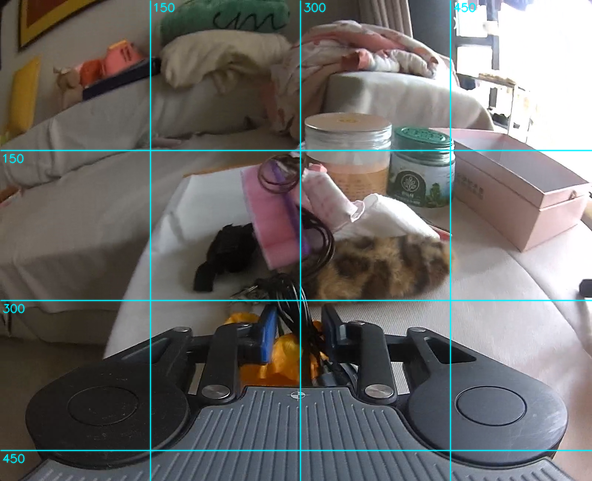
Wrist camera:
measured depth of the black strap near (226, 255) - 8in
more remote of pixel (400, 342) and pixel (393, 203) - pixel (393, 203)
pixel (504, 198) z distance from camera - 9in
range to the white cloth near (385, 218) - 7in
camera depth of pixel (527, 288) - 7in
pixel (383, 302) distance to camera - 7in
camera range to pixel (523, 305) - 7in
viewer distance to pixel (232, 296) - 8in
